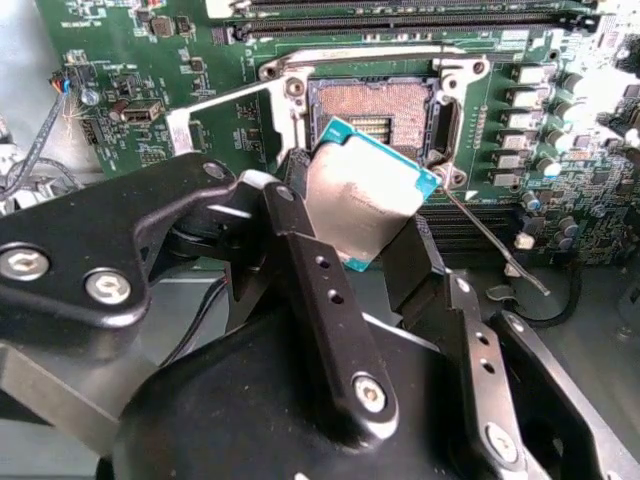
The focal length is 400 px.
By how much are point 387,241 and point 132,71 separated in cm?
14.0

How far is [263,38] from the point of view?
0.561 feet

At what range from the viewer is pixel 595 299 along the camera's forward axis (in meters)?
0.22

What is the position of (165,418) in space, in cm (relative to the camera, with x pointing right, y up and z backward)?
(-2.0, -2.4, -5.2)

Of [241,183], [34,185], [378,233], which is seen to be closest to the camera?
[241,183]

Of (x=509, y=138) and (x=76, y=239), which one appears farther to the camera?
(x=509, y=138)

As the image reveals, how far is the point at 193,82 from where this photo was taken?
184 mm

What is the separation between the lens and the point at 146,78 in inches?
7.22

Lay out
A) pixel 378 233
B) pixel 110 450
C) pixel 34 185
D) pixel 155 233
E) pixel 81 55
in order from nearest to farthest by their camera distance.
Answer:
pixel 110 450, pixel 155 233, pixel 378 233, pixel 81 55, pixel 34 185

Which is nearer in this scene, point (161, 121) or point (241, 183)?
point (241, 183)

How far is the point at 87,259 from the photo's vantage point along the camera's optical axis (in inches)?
2.51

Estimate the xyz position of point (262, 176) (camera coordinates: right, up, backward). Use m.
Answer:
(-0.018, 0.020, -0.126)

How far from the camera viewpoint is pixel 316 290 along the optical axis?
7.8 cm

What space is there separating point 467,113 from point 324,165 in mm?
92

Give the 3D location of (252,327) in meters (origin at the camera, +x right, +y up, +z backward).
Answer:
(-0.012, -0.017, -0.073)

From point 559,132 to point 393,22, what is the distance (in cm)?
9.6

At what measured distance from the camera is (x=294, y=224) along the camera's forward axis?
101 millimetres

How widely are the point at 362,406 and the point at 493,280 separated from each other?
0.674 ft

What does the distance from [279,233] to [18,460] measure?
0.16 metres

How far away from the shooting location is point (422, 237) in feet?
0.46

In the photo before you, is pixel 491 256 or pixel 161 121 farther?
pixel 491 256

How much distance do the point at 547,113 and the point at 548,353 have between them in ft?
0.43

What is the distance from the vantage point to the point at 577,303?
22.0 centimetres
